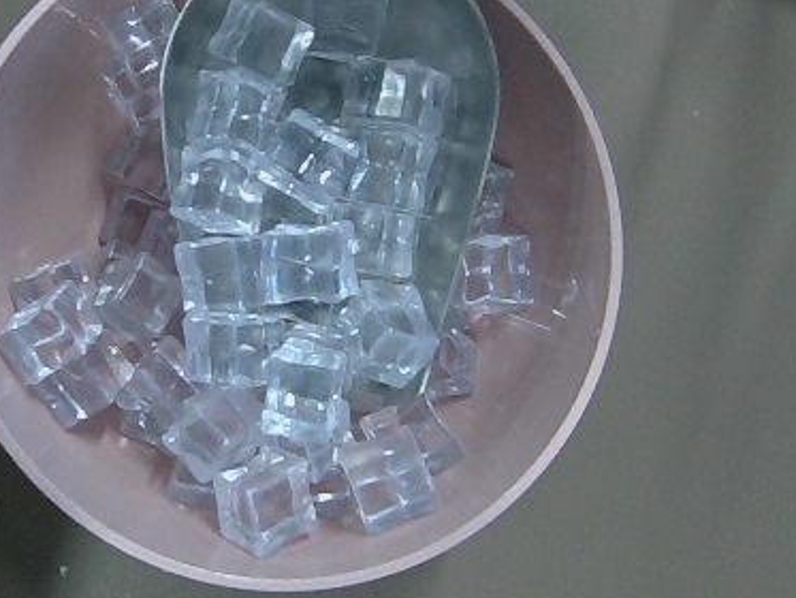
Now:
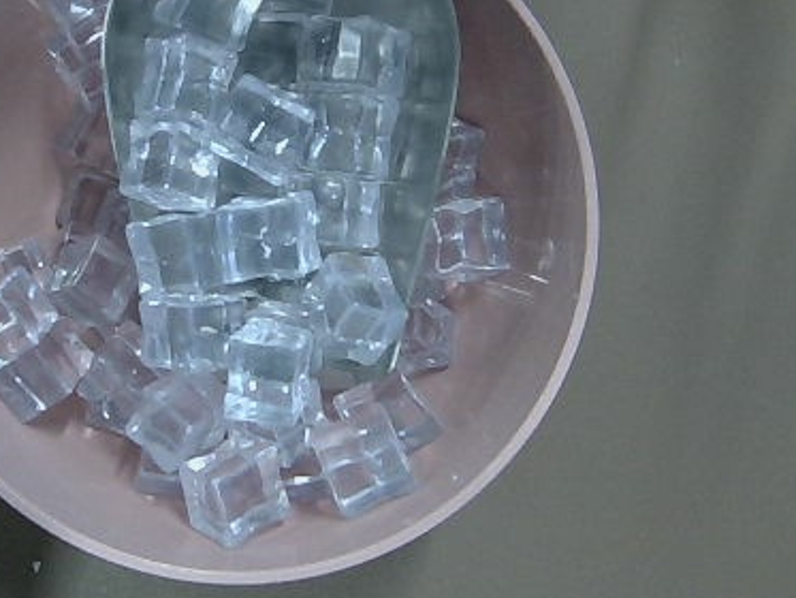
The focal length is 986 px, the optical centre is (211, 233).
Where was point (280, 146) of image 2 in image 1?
[324, 177]
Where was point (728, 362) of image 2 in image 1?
[736, 403]
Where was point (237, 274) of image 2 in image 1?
[279, 296]
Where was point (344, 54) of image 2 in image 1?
[388, 93]
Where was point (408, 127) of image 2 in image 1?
[445, 164]
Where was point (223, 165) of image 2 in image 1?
[268, 192]
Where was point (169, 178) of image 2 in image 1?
[219, 202]
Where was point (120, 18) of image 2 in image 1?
[178, 50]
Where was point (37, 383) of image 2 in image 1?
[79, 392]
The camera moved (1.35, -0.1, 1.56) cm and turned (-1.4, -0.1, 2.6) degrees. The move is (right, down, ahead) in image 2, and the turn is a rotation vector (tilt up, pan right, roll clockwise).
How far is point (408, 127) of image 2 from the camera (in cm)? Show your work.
Match in image 1: (445, 164)
Lens distortion: small
Corrected for the turn = (445, 164) rotated by (1.4, 0.1, -2.6) degrees = (443, 129)
Shift in x = 443 - 408 = 35 px
Pixels from centre = 443 - 211 = 232 px
Depth = (focal length * move right - pixels from centre * move ahead) / shift = (986 * 1.35 - 232 * 1.56) / 35 = (1331.1 - 361.92) / 35 = 969.18 / 35 = 27.7 cm
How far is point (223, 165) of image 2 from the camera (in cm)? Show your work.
Match in image 1: (268, 192)
Lens distortion: small
Corrected for the turn = (268, 192) rotated by (1.4, 0.1, -2.6) degrees = (267, 165)
Shift in x = 267 - 223 = 44 px
Pixels from centre = 267 - 211 = 56 px
Depth = (focal length * move right - pixels from centre * move ahead) / shift = (986 * 1.35 - 56 * 1.56) / 44 = (1331.1 - 87.36) / 44 = 1243.74 / 44 = 28.3 cm
